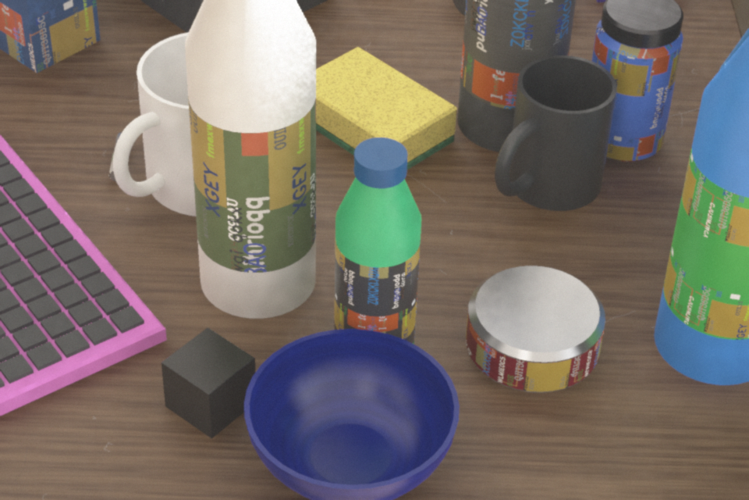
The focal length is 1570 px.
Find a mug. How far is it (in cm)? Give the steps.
Pixel: (558, 138)
Edge pixels: (543, 209), (567, 55)
Apparent span = sqrt((567 - 543)^2 + (209 - 55)^2) = 156 px
Physical span ≈ 10.7 cm
Depth = focal length * physical span / apparent span = 1570 * 10.7 / 156 = 107.7 cm
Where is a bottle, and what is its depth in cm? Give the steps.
Pixel: (378, 244)
Edge pixels: (335, 237), (419, 242)
Apparent span = sqrt((419 - 335)^2 + (242 - 237)^2) = 84 px
Physical span ≈ 4.9 cm
Depth = focal length * physical span / apparent span = 1570 * 4.9 / 84 = 91.6 cm
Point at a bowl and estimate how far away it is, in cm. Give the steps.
Pixel: (351, 415)
Edge pixels: (244, 414), (458, 414)
Apparent span = 458 - 244 = 214 px
Physical span ≈ 12.1 cm
Depth = focal length * physical span / apparent span = 1570 * 12.1 / 214 = 88.8 cm
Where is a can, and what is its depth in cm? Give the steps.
Pixel: (534, 329)
Edge pixels: (468, 318), (601, 340)
Apparent span = sqrt((601 - 468)^2 + (340 - 318)^2) = 135 px
Physical span ≈ 8.3 cm
Depth = focal length * physical span / apparent span = 1570 * 8.3 / 135 = 96.5 cm
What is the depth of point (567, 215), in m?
1.091
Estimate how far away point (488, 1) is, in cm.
106.5
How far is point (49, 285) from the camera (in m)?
1.000
